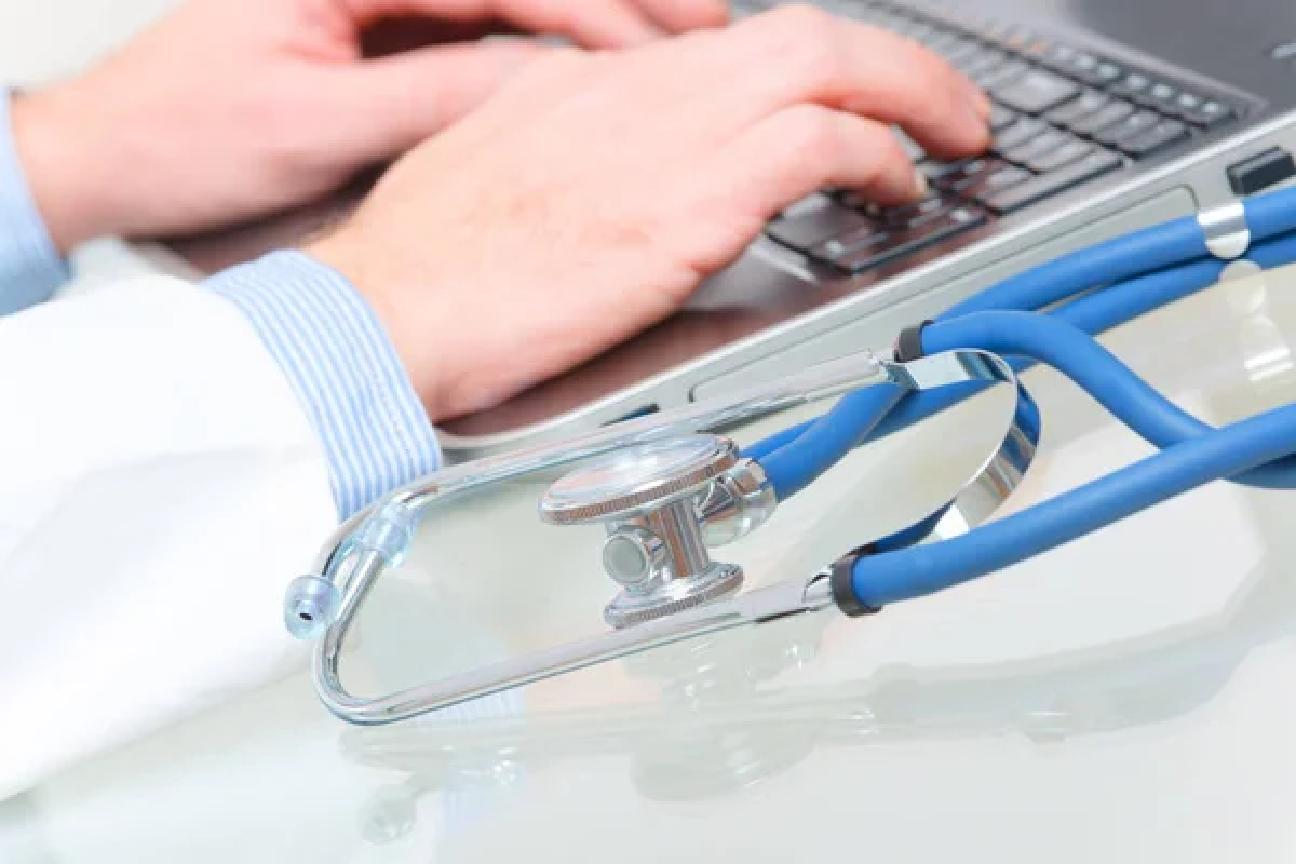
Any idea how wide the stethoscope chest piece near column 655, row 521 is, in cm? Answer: ~5.1 cm
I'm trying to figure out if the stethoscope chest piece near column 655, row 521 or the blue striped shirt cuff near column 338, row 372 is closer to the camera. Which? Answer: the stethoscope chest piece
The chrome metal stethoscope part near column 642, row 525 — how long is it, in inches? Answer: ~6.8 in
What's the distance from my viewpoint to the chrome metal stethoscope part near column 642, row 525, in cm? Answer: ~62.2 cm
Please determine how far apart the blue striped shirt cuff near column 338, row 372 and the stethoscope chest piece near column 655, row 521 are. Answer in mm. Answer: ~153 mm
